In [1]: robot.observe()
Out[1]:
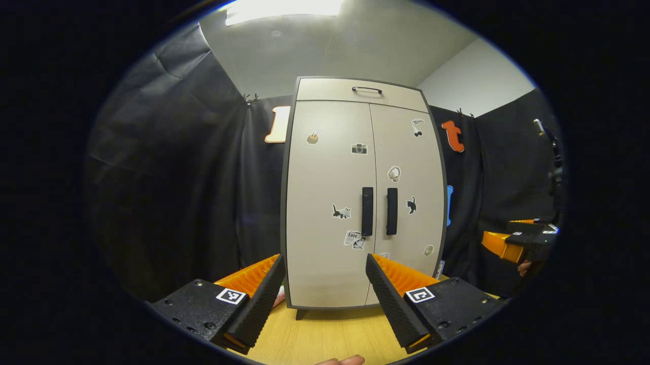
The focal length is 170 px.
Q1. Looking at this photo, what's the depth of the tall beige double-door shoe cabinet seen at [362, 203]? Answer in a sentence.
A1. That's 16.2 in.

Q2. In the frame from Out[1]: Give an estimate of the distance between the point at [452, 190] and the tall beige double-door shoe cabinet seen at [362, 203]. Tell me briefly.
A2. 34.5 in

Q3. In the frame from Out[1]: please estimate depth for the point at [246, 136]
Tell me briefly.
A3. Maybe 36.8 in.

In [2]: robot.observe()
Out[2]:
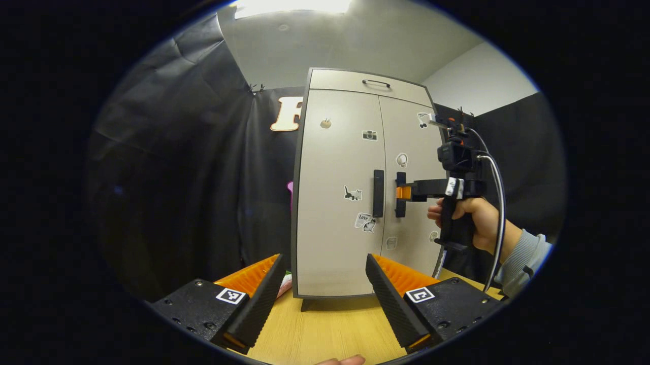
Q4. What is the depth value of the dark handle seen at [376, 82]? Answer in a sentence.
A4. It's 20.0 in away.

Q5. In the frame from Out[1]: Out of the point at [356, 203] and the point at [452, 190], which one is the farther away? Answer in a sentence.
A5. The farther one is the point at [452, 190].

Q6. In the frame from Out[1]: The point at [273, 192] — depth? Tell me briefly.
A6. Depth: 35.7 in.

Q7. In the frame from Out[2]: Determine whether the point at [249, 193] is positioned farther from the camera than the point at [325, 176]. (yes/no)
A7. Yes

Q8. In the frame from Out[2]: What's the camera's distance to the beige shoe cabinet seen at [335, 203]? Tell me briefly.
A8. Maybe 17.5 in.

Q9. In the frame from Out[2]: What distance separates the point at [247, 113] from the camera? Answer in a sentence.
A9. It's about 35.4 in away.

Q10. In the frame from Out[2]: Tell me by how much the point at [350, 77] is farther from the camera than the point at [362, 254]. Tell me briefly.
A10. 2.7 in farther.

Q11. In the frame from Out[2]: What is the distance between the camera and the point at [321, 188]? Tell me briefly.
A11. Maybe 17.6 in.

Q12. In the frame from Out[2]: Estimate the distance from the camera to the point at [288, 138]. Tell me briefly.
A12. Close to 36.5 in.

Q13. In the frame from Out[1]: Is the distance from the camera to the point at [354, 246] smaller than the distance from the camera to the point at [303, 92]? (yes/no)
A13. Yes

